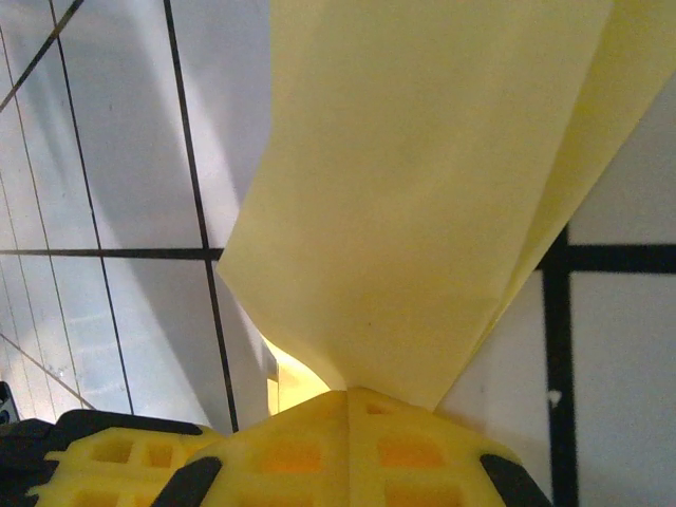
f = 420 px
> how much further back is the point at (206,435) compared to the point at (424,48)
6.2 centimeters
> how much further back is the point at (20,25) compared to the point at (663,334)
16.4 centimeters
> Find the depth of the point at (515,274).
6.5 centimeters
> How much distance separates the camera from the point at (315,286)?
9.2 centimeters
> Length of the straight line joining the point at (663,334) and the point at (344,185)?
5.5 centimeters
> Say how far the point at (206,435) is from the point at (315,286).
6.9 centimeters
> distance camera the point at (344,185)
8.1 centimeters
